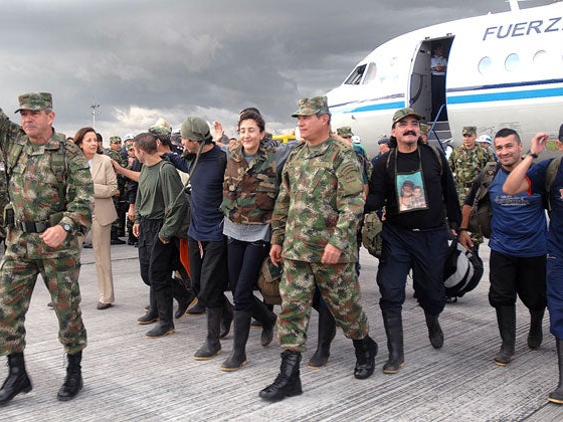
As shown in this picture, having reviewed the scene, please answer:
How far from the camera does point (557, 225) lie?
377 cm

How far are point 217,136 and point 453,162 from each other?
529 cm

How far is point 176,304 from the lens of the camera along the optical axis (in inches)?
247

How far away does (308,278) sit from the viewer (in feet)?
12.2

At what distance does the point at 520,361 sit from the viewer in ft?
14.2

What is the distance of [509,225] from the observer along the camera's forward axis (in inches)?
167

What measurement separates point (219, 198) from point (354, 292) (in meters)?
1.39

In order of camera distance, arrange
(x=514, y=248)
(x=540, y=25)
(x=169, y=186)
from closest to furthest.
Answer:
(x=514, y=248)
(x=169, y=186)
(x=540, y=25)

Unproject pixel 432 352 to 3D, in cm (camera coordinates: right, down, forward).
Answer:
(122, 114, 456)

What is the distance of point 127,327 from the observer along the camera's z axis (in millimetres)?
5289

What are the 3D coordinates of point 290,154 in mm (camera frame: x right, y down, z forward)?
(62, -411, 4061)

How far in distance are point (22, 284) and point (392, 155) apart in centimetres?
277

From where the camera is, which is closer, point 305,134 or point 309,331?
point 305,134

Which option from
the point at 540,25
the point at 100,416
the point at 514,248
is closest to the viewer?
the point at 100,416

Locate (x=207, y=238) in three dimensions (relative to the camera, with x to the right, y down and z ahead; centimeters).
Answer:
(-59, 22, 445)

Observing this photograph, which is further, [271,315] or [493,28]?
[493,28]

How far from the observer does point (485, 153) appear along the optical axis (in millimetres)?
8634

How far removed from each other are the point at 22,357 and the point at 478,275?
12.5ft

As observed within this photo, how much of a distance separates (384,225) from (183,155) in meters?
1.77

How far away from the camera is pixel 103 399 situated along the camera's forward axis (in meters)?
3.59

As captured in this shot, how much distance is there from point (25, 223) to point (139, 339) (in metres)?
1.76

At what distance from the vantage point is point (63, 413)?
338 cm

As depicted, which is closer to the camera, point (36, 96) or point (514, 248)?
point (36, 96)
